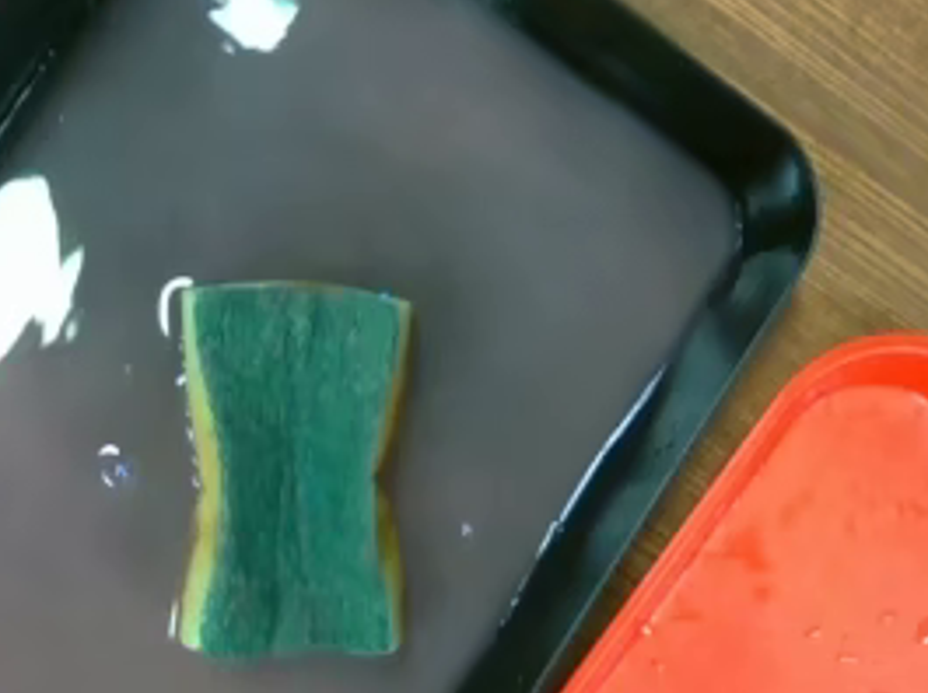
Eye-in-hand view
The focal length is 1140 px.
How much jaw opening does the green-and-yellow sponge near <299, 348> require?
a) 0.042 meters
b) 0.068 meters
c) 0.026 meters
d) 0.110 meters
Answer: a
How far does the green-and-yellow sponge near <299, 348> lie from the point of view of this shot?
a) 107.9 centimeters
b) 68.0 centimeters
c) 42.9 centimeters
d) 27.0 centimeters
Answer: d
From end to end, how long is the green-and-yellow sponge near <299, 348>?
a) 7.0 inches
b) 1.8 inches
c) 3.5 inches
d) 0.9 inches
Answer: c
